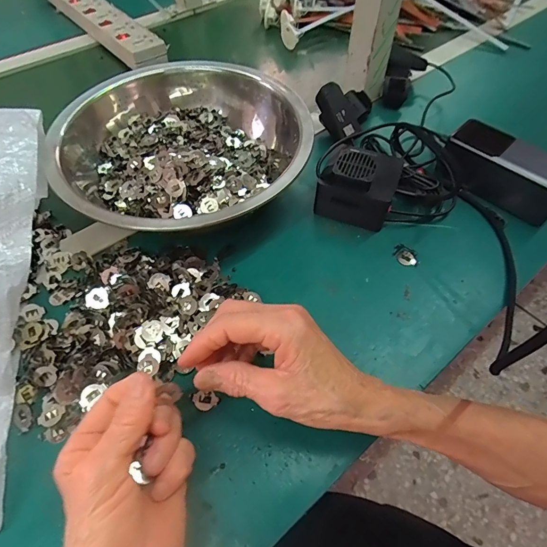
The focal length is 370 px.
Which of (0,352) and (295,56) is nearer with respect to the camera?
(0,352)

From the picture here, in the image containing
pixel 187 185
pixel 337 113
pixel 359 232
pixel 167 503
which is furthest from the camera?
pixel 337 113

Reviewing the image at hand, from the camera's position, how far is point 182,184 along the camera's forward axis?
34.3 centimetres

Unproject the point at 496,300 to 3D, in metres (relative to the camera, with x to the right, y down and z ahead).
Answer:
(0.207, 0.025, 0.341)

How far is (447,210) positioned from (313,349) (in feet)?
0.869

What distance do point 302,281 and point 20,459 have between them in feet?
0.861

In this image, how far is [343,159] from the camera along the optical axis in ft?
1.212

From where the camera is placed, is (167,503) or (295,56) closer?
(167,503)

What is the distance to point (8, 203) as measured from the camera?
0.269 meters

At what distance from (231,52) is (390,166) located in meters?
0.536

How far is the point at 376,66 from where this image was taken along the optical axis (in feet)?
1.594

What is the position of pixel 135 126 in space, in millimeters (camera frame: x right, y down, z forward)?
(-165, -175, 435)

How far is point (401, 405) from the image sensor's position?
0.242 metres

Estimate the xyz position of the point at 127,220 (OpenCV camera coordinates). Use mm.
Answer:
(-122, -44, 305)

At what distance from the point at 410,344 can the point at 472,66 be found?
55.9 centimetres

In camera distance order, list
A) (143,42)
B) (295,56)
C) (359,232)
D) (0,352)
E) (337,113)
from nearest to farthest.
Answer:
(0,352), (359,232), (337,113), (143,42), (295,56)

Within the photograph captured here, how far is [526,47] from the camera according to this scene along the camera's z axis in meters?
0.618

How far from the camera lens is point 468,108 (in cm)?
67.2

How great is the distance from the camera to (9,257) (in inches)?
10.17

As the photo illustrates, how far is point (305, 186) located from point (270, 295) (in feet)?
0.532

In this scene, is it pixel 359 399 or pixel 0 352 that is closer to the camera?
pixel 359 399

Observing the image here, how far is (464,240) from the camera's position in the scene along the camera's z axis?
384 millimetres
